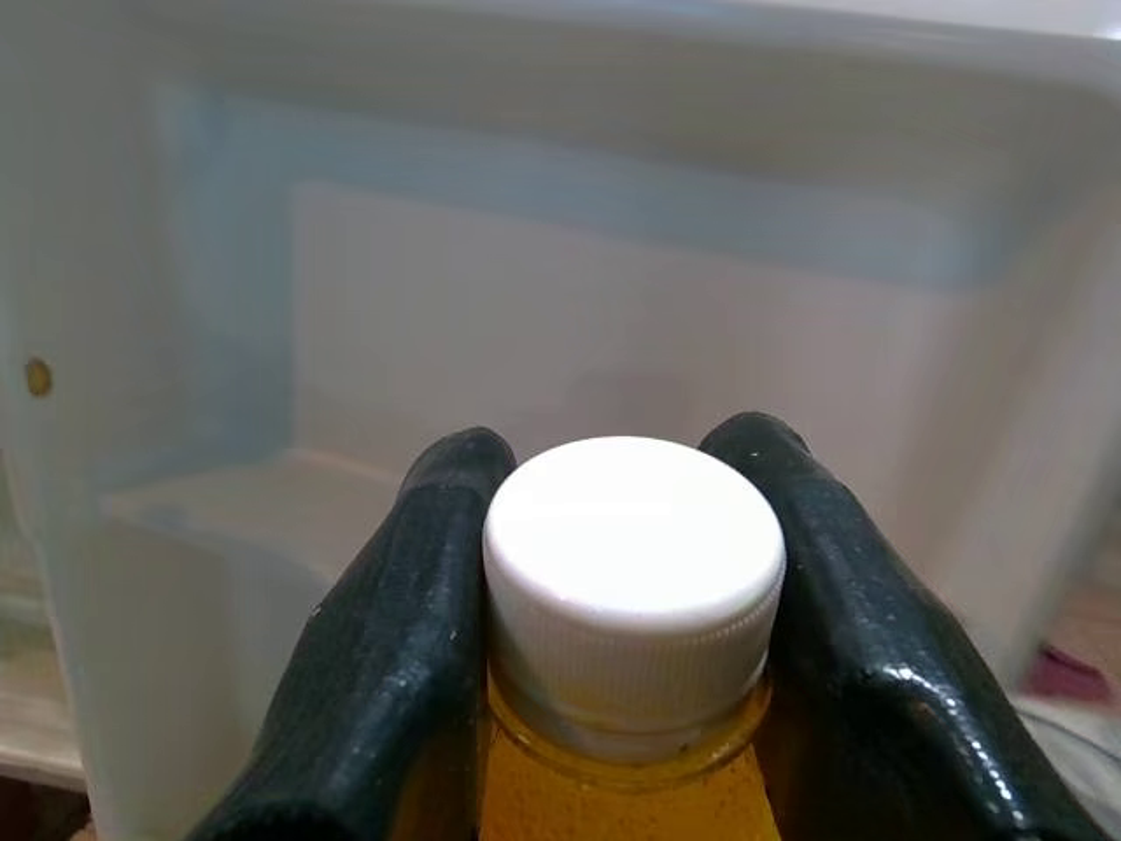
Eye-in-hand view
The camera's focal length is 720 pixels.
estimated depth of the cap at 636,556 (millimetres): 63
required jaw opening for the cap at 636,556 (millimetres): 25
